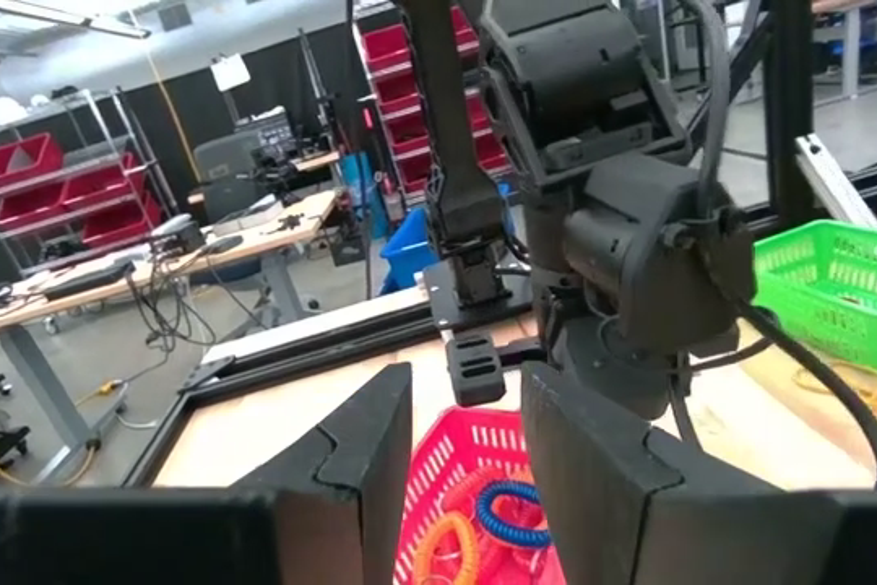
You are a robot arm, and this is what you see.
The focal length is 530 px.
> vertical gripper-frame offset to the blue coil? A rough figure will do. Tell me briefly.
Target offset 0.17 meters down.
> In the image, to point at the red basket at [473, 439], up or down for the end effector? Answer in a sentence.
Shift down, then it points at the red basket at [473, 439].
> In the approach direction, what's the distance between the fingertips and the blue coil? A rough figure will do. Tell me briefly.
Close to 0.13 meters.
> For alignment with the blue coil, what lateral step should the arm take? A rough figure will do. Tell me briefly.
Probably 0.04 meters right.
> Tell me the along-axis distance from the gripper's tips to the red basket at [473, 439]. A rough figure will do. Tell me briefly.
Still 0.21 meters.
